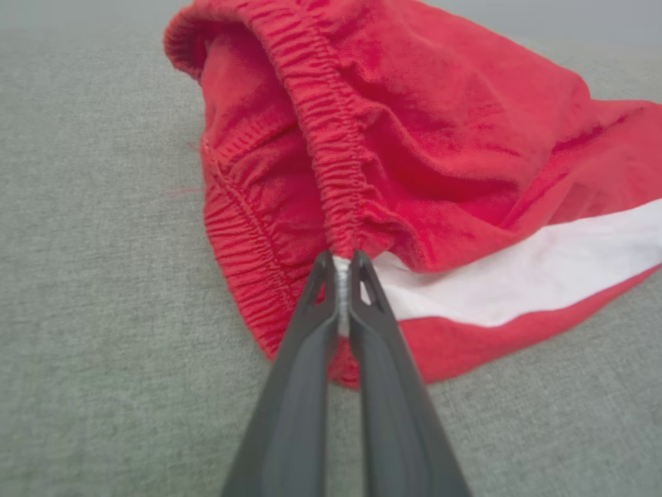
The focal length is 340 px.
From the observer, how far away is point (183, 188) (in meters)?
0.153

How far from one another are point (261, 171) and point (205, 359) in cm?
6.4

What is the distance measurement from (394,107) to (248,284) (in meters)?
0.078

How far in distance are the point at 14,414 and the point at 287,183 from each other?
107 mm

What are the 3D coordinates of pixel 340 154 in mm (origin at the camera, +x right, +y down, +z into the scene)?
(3, -27, 98)

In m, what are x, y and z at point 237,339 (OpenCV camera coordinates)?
(-0.032, 0.031, 0.118)

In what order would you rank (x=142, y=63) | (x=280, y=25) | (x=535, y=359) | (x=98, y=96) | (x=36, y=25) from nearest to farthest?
(x=280, y=25)
(x=535, y=359)
(x=98, y=96)
(x=142, y=63)
(x=36, y=25)

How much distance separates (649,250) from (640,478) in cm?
10.2

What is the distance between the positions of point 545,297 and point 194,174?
16.4 centimetres

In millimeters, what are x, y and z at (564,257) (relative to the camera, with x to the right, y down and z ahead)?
(105, 4, 144)

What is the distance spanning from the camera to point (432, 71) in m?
0.114

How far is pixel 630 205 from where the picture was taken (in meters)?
0.164

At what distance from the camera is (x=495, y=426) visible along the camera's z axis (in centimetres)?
10.9

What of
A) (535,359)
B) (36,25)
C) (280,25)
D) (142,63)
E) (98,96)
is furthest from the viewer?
(36,25)

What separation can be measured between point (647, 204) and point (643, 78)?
22.9cm

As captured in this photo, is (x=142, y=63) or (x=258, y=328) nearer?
(x=258, y=328)

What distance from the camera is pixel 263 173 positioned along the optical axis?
109 millimetres

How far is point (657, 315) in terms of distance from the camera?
0.444ft

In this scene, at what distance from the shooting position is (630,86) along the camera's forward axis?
268 millimetres

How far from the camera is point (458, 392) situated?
114 mm

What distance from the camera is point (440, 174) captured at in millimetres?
118

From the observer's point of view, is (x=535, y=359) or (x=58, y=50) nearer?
(x=535, y=359)
